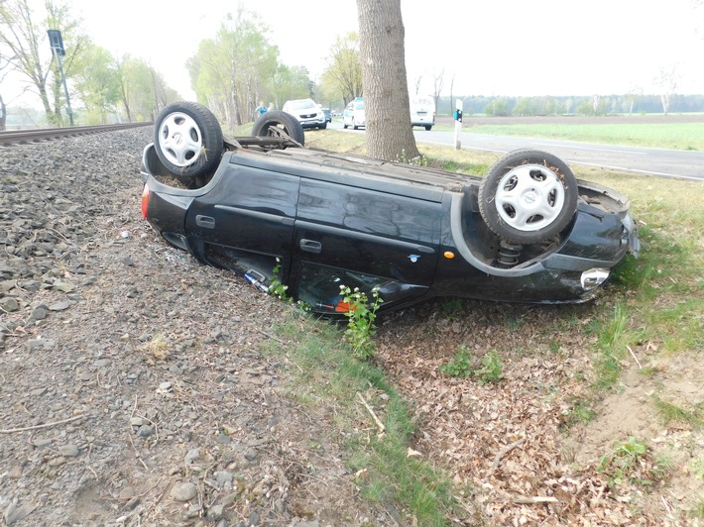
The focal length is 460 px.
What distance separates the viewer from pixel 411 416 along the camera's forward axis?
361 centimetres

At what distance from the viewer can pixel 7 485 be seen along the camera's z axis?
1959mm

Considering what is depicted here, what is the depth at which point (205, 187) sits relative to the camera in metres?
4.04

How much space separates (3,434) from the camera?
218 cm

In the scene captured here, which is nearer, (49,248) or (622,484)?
(622,484)

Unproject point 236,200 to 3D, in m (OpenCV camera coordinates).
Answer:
(-0.99, -0.54, 3.97)

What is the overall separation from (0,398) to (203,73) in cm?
6300

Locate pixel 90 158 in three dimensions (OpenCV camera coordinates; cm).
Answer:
(-523, -211, 930)

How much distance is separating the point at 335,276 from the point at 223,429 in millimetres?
1791

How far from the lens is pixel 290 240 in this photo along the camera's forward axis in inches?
154

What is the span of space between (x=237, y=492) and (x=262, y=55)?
53.7 metres

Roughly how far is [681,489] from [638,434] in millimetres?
419

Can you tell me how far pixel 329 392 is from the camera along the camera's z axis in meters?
3.17

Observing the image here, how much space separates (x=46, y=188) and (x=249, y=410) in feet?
15.3

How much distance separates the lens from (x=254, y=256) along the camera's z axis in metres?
4.16

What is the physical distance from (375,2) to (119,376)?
6.96 metres

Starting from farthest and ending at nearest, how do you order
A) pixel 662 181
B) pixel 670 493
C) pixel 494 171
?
pixel 662 181 > pixel 494 171 > pixel 670 493

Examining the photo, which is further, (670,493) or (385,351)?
(385,351)

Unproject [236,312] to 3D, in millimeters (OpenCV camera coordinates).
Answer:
(-942, 400, 3791)

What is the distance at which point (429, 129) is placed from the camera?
84.1 ft

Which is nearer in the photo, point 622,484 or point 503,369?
point 622,484

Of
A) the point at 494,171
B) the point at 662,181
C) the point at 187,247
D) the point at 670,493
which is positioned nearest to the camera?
the point at 670,493

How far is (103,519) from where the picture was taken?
6.29ft
